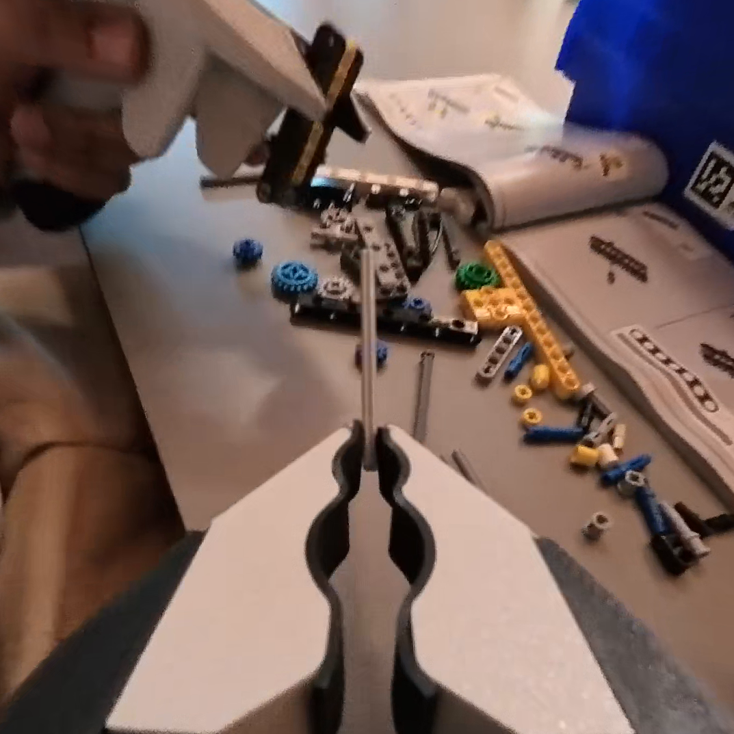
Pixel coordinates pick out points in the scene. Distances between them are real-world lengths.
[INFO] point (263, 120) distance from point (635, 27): 9.8 inches
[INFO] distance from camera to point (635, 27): 14.2 inches
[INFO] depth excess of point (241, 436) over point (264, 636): 5.5 inches
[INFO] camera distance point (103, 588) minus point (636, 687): 4.1 inches
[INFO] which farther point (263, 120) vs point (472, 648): point (263, 120)
